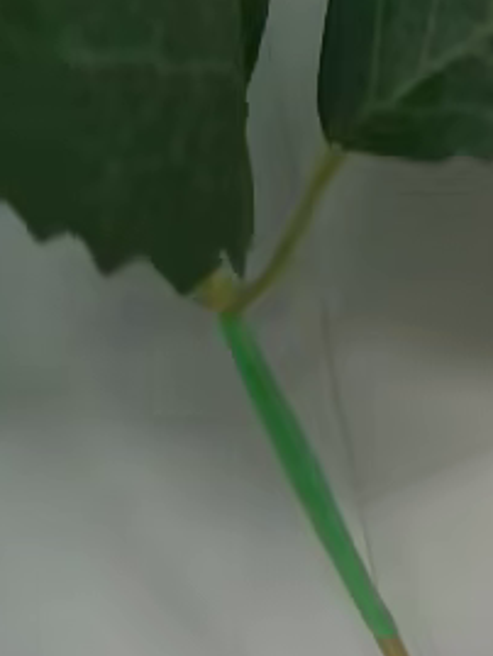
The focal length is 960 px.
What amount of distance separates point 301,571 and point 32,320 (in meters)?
0.05

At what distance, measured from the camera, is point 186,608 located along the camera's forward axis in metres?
0.14

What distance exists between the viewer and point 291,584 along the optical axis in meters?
0.14

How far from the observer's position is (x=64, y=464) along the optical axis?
137 millimetres

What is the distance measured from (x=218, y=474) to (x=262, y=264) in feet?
0.10

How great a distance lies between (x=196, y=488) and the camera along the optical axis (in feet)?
0.46

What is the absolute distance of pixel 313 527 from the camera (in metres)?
0.14

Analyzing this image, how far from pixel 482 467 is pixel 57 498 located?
0.206 feet

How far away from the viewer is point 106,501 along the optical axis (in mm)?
137

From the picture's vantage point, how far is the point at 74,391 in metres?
0.14

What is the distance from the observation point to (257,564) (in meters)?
0.14

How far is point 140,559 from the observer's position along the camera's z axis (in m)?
0.14

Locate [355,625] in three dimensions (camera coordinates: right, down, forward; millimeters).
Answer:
(16, 43, 140)

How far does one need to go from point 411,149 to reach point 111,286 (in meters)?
0.06

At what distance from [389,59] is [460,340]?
2.24 inches

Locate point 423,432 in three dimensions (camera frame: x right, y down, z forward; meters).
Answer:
(0.027, 0.016, 0.146)

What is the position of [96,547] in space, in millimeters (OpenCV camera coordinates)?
(-20, 30, 136)
